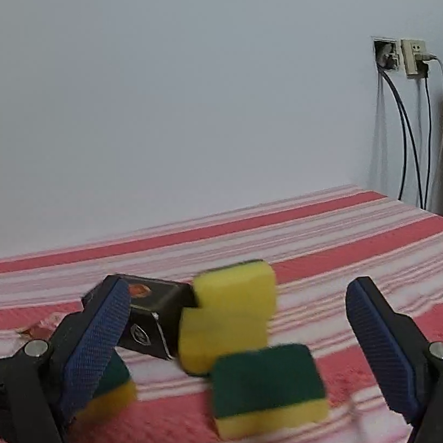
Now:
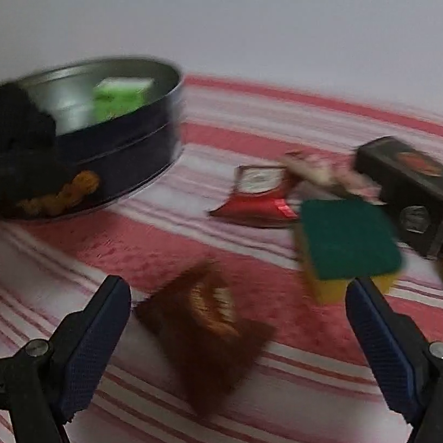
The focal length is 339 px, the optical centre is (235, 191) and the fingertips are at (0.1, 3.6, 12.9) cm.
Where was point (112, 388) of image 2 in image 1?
out of view
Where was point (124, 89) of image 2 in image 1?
out of view
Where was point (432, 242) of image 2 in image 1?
[164, 346]
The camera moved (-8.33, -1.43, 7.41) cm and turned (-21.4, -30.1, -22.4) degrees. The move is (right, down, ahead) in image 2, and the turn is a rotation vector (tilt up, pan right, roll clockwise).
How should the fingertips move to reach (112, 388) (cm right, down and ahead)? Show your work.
Same point in image 1: out of view, so can't triangulate
Estimated depth ≈ 15.0 cm
Right of the camera ≈ -6.6 cm
Down from the camera ≈ 10.5 cm
Offset = (right, down, depth) − fingertips = (-6.6, 10.5, 15.0) − (0.1, 3.6, 12.9) = (-6.7, 6.9, 2.1) cm
Would the fingertips close on that exact spot? no
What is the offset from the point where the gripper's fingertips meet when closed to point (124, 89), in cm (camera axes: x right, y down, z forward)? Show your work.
Same point in image 1: out of view, so can't triangulate
Estimated depth ≈ 29.2 cm
Right of the camera ≈ -10.3 cm
Down from the camera ≈ -9.4 cm
Offset = (right, down, depth) − fingertips = (-10.3, -9.4, 29.2) − (0.1, 3.6, 12.9) = (-10.4, -13.0, 16.3) cm
Would the fingertips close on that exact spot? no
